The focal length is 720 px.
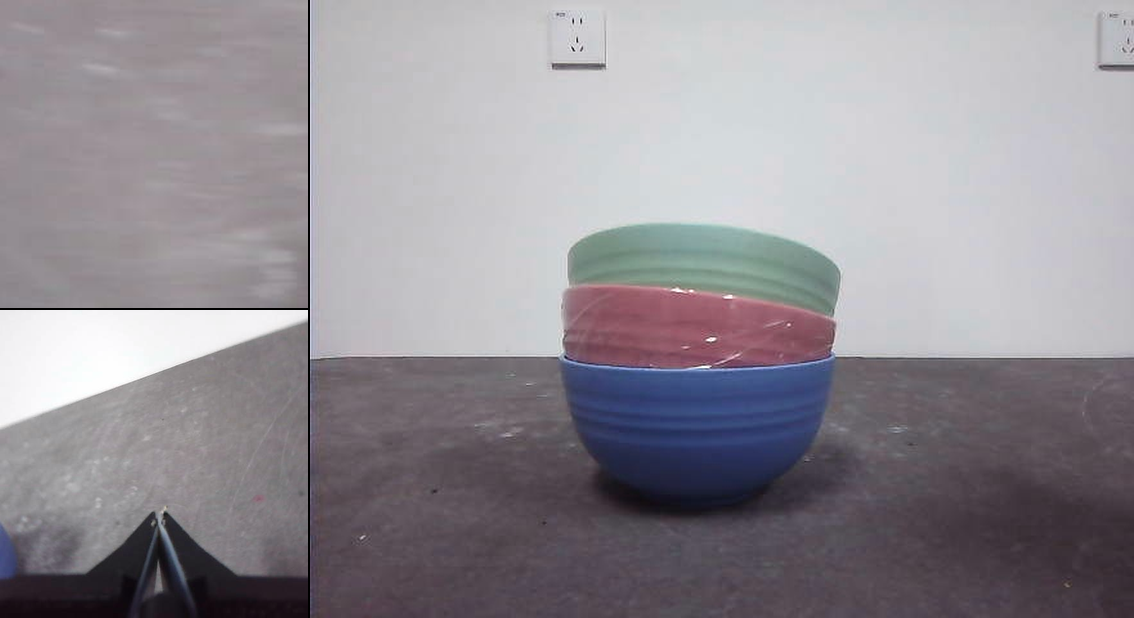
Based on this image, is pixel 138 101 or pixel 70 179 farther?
pixel 138 101

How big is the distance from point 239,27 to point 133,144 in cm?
24.6

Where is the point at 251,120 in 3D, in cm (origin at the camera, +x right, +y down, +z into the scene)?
(6.7, -2.3, 48.7)

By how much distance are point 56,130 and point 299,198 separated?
15.3 centimetres

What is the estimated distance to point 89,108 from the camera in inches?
18.79

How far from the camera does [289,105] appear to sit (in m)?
0.515

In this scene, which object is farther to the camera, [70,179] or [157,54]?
[157,54]

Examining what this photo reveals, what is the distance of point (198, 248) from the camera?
354mm

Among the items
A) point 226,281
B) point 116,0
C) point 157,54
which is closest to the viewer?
point 226,281

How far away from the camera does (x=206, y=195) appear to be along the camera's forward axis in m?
0.398

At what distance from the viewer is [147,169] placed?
1.364 feet

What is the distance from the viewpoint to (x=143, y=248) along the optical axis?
349mm

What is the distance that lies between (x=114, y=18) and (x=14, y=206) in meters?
0.297

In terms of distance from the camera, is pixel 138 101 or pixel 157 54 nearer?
pixel 138 101

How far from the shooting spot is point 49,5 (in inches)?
25.10

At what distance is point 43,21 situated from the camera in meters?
0.605

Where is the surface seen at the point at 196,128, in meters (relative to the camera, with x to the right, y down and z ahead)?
(0.028, -0.016, 0.466)

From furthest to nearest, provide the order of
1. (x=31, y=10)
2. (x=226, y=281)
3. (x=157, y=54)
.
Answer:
1. (x=31, y=10)
2. (x=157, y=54)
3. (x=226, y=281)

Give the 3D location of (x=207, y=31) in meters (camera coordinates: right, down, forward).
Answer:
(0.047, -0.106, 0.630)

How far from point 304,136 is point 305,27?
22.1 cm

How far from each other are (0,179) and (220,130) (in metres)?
0.151

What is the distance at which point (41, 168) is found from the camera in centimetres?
40.5

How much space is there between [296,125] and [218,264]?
0.175m
